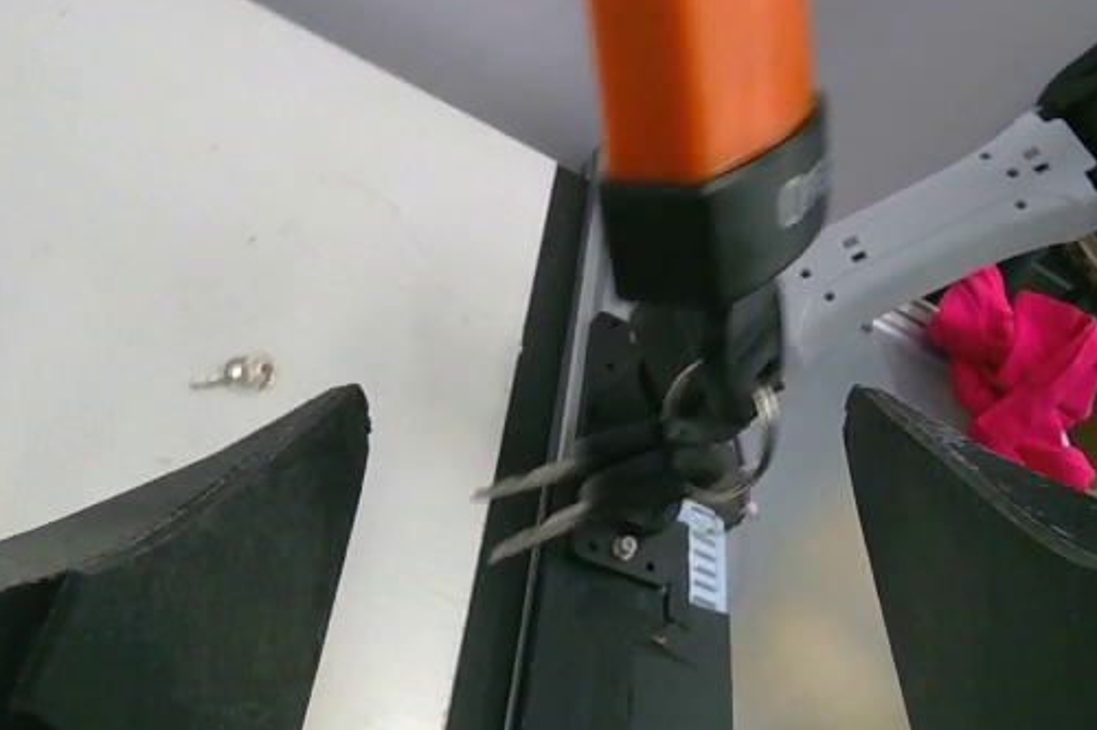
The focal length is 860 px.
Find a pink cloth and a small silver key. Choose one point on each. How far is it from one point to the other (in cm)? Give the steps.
Pink cloth: pixel (1027, 360), depth ≈ 80.7 cm
Small silver key: pixel (246, 371), depth ≈ 45.7 cm
Gap across the image ≈ 58.5 cm
Depth gap = 80.7 - 45.7 = 35.0 cm
Straight-line distance = sqrt(gap across the image^2 + depth gap^2) = sqrt(58.5^2 + 35.0^2) = 68.2 cm
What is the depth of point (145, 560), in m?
0.08
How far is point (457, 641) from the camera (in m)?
0.44
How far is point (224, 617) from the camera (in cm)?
9.6
